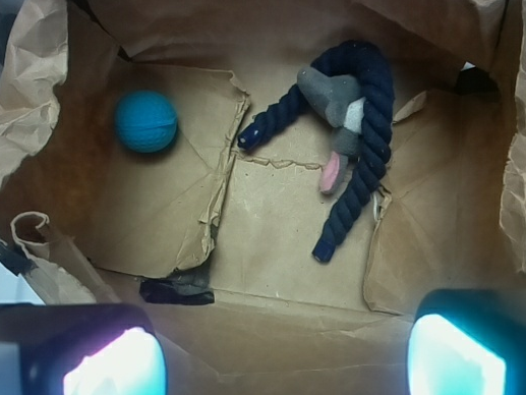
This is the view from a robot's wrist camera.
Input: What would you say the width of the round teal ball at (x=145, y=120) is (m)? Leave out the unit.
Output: 0.04
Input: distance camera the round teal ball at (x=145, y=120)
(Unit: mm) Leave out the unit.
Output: 207
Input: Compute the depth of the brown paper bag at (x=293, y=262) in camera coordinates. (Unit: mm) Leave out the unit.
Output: 226
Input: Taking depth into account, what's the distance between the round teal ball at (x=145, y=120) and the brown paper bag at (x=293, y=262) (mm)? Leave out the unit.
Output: 131
